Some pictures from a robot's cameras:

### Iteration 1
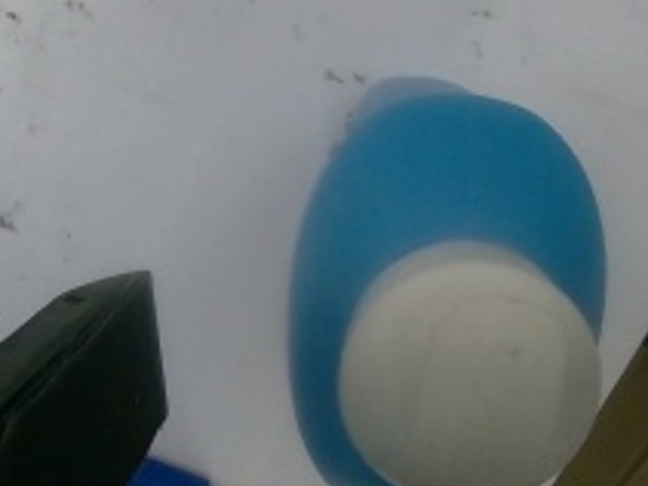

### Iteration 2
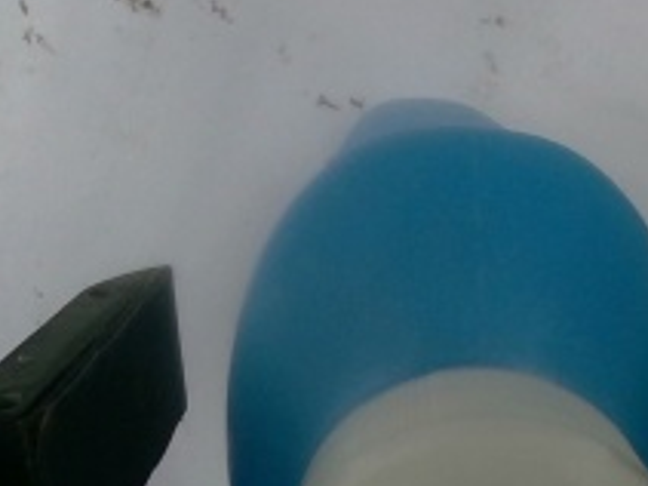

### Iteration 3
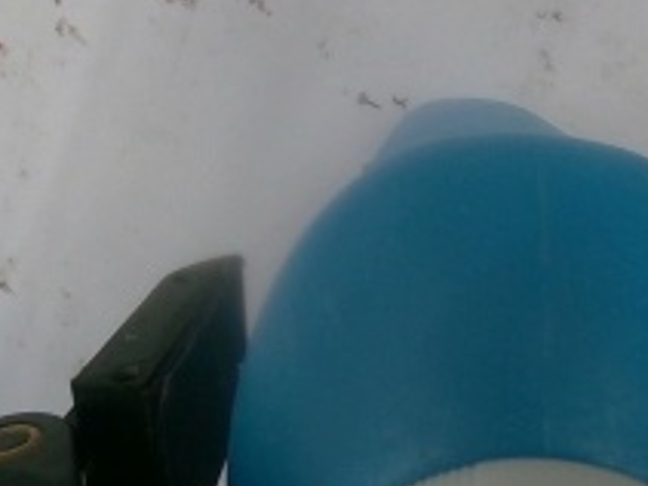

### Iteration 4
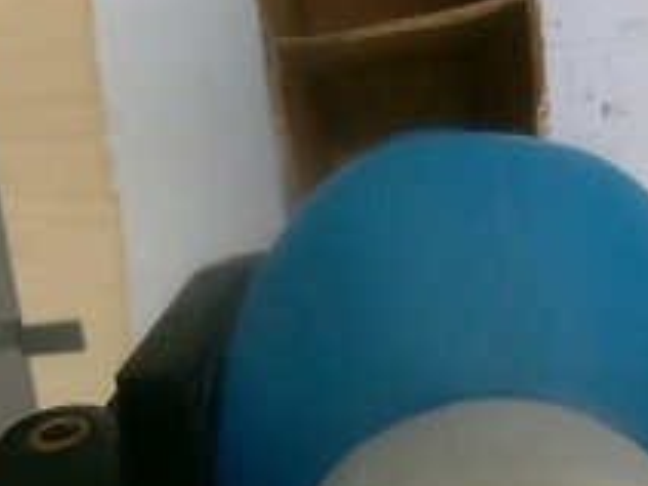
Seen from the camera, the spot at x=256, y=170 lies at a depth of 42.0 centimetres.
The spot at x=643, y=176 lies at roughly 39.0 centimetres from the camera.
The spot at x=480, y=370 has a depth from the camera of 6.6 centimetres.
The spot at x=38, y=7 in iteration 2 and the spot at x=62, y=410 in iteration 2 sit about 19.2 centimetres from each other.
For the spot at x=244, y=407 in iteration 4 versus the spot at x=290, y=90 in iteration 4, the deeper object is the spot at x=290, y=90 in iteration 4.
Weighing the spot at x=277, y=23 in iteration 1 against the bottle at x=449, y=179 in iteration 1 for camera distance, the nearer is the bottle at x=449, y=179 in iteration 1.
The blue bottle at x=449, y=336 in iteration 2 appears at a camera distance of 5.9 centimetres.
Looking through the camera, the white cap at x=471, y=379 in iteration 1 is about 7.6 centimetres away.
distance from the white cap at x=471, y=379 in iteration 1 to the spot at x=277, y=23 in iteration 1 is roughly 20.4 centimetres
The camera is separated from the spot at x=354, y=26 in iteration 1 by 25.0 centimetres.
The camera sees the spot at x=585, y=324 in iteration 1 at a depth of 7.9 centimetres.
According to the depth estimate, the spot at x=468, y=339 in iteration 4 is 6.7 centimetres from the camera.
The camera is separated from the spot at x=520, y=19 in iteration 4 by 24.5 centimetres.
